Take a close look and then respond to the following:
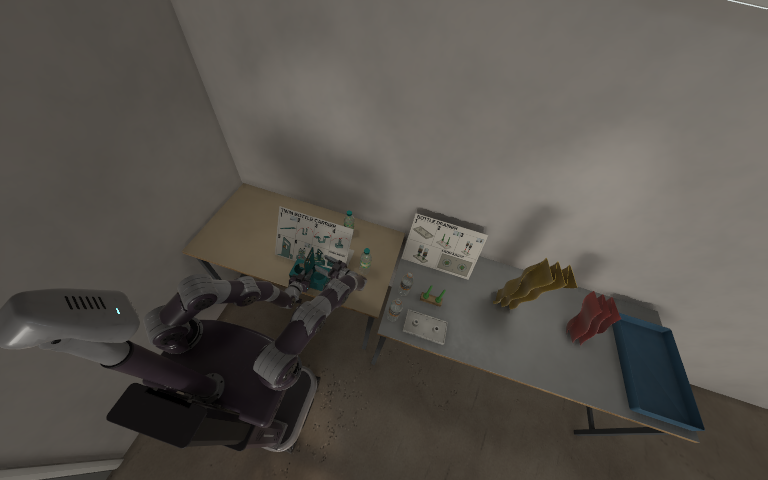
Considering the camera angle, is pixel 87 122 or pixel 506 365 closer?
pixel 87 122

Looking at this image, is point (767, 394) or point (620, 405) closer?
point (620, 405)

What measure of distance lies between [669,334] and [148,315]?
2.470 m

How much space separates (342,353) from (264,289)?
1.252 metres

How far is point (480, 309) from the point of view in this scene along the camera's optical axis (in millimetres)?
1571

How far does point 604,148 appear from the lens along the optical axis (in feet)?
3.562

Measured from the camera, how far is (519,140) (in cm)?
115.6

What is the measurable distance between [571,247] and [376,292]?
1.099 m

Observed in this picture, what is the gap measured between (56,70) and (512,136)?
1583 mm

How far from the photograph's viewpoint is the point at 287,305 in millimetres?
1233

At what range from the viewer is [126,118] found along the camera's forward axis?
1.100 m

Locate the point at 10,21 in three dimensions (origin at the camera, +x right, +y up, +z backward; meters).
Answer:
(-1.010, 0.591, -0.752)

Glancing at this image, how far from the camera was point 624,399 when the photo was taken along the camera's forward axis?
4.533 feet

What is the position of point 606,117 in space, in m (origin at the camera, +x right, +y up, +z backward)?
(0.803, 0.442, -1.003)

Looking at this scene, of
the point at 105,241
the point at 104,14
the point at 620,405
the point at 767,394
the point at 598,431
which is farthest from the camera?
the point at 767,394

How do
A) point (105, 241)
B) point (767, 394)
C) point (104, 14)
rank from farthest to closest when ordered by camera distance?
point (767, 394), point (105, 241), point (104, 14)

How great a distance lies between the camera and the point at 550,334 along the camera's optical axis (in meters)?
1.534

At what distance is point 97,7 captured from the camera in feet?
3.003

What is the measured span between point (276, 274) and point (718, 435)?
11.158ft

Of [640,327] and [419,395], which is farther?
[419,395]

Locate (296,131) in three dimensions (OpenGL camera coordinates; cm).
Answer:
(-45.7, 56.7, -145.2)

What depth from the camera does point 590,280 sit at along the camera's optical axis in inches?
66.20

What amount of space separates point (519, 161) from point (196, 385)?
142.2 cm
